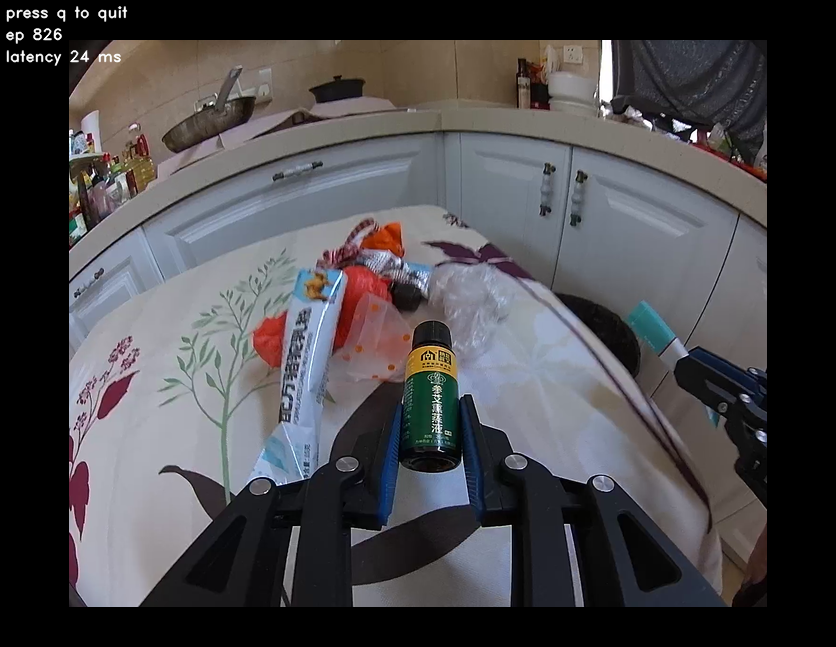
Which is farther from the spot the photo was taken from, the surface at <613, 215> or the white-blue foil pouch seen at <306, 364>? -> The surface at <613, 215>.
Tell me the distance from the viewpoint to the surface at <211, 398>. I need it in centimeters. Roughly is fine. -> ~17cm.
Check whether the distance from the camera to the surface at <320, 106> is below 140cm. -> Yes.
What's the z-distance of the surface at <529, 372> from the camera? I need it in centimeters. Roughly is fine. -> ~17cm.
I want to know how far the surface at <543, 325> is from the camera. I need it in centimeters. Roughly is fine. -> ~20cm.
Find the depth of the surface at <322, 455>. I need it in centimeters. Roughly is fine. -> ~14cm.
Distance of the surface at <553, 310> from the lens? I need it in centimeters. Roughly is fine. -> ~21cm.
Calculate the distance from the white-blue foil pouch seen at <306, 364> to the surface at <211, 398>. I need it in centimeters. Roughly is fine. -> ~11cm.
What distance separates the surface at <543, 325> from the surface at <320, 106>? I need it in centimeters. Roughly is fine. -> ~88cm.
